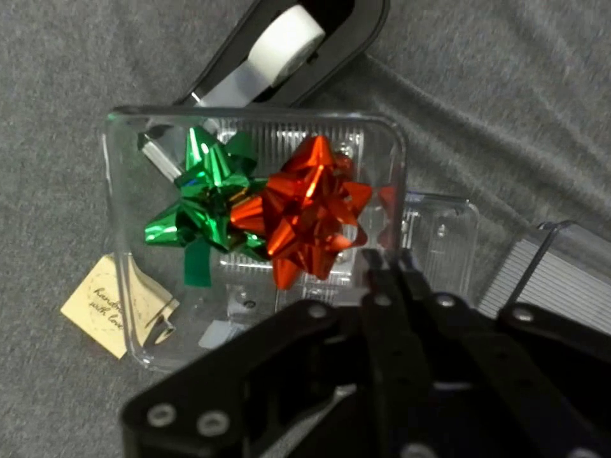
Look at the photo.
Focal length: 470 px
**Question:** What is the depth value of the spot at (91, 336)?
A: 12 inches B: 8 inches
**Answer:** A

**Question:** What distance separates the spot at (79, 38) from the spot at (91, 336)?
A: 36 inches B: 13 inches C: 8 inches D: 22 inches
**Answer:** C

**Question:** What distance is the spot at (9, 108) from the camera at?
A: 13 inches B: 7 inches
**Answer:** A

**Question:** How far is the spot at (79, 38) from where the picture was taken?
A: 2 inches B: 7 inches C: 12 inches D: 4 inches
**Answer:** C

**Question:** From the camera, how far is the spot at (566, 62)?
A: 12 inches B: 6 inches C: 25 inches
**Answer:** A

**Question:** Any idea how far the spot at (566, 62) is from the spot at (417, 433)?
A: 8 inches B: 13 inches
**Answer:** B

**Question:** Is the camera more than 1.2 inches away from the spot at (536, 432)?
A: No B: Yes
**Answer:** B

